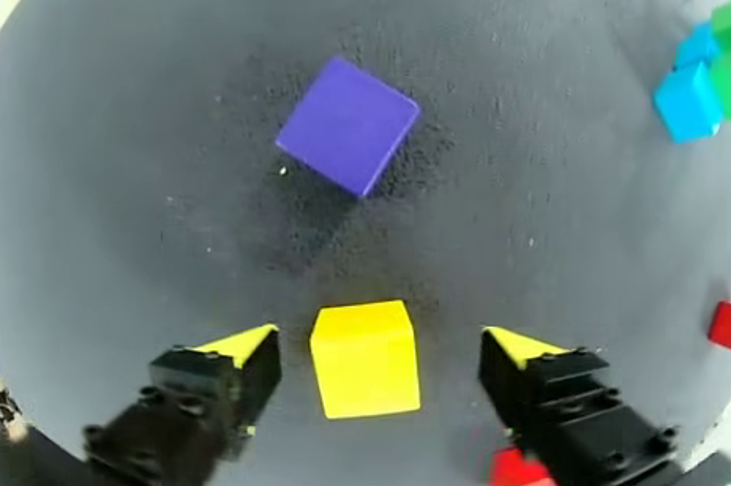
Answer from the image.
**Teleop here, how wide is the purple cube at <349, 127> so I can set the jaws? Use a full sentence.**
The width of the purple cube at <349, 127> is 0.030m.

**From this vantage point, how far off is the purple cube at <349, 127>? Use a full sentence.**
From the viewpoint of this photo, the purple cube at <349, 127> is 0.089m away.

